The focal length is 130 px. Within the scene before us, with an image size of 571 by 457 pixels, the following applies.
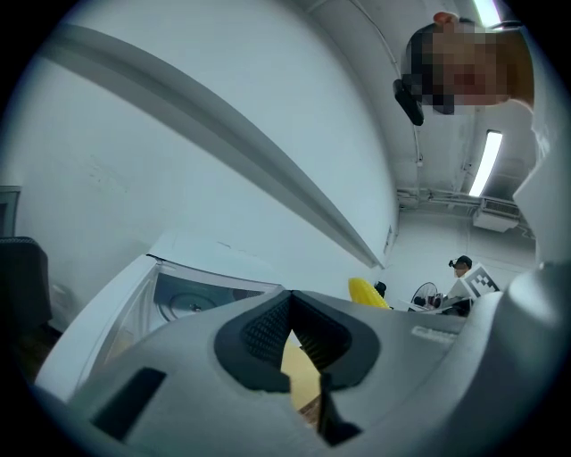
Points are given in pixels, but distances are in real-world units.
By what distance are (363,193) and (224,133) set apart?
1238 millimetres

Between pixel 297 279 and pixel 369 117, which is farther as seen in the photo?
pixel 369 117

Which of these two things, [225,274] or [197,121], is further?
[197,121]

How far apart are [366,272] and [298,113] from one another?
244.6 centimetres

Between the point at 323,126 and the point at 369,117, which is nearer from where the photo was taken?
the point at 323,126

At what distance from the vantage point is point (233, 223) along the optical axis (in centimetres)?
64.5

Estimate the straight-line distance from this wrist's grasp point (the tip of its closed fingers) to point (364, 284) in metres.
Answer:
0.125

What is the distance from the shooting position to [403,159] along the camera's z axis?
1.695m

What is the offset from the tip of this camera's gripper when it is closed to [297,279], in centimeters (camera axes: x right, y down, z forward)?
(6.2, 35.7, 89.0)

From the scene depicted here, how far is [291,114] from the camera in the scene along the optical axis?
56.7 cm

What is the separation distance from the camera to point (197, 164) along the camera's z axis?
1.635 ft

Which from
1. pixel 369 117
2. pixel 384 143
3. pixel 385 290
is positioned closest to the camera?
pixel 369 117

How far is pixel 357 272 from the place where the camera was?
1805 mm

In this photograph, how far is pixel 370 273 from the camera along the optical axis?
229.7 cm

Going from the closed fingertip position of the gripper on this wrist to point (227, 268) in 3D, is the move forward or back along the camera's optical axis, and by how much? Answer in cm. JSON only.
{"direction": "forward", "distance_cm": 22.7}

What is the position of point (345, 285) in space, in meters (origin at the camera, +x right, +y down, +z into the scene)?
(0.750, 0.765, 1.608)

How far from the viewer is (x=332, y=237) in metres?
1.213

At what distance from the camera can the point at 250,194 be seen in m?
0.678

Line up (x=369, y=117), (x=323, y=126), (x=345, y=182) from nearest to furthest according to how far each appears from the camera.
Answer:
(x=323, y=126)
(x=345, y=182)
(x=369, y=117)

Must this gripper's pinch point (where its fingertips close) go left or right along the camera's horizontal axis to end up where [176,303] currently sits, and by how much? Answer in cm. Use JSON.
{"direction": "left", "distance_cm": 38.0}

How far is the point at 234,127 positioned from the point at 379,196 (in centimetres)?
179.4

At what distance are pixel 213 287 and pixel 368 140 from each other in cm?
181.2

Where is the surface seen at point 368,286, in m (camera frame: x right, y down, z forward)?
(0.115, 0.086, 0.170)

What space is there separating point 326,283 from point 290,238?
724 millimetres

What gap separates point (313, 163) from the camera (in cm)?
70.7

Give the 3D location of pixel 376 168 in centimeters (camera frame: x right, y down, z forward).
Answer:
(105.5, -71.1, 138.1)

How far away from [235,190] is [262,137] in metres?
0.284
